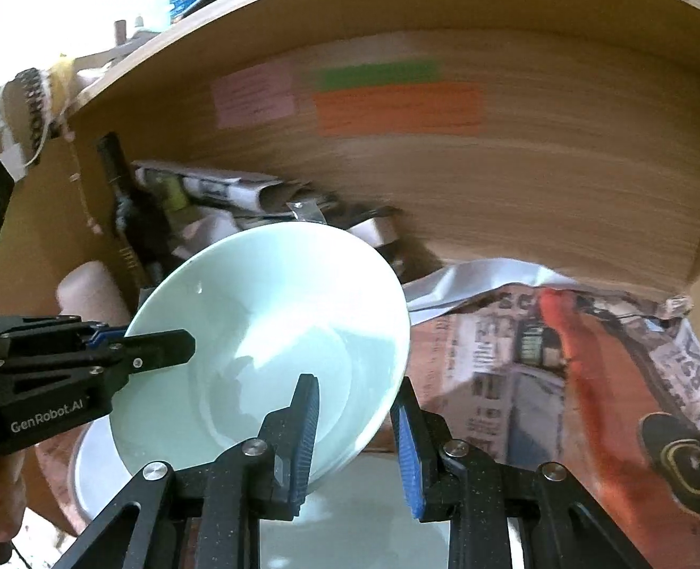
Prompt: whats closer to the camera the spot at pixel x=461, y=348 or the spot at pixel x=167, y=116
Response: spot at pixel x=461, y=348

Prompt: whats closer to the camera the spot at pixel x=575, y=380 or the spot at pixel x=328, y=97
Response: spot at pixel x=575, y=380

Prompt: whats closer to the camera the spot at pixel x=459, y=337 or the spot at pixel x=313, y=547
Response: spot at pixel x=313, y=547

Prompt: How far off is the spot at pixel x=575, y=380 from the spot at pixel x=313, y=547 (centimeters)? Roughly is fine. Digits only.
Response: 28

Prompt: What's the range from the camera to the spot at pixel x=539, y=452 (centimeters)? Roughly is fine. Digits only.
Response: 21

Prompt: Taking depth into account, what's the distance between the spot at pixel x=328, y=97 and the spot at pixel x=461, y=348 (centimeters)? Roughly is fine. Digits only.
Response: 34

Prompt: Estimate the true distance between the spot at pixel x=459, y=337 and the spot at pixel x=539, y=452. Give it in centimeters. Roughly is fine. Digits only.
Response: 16

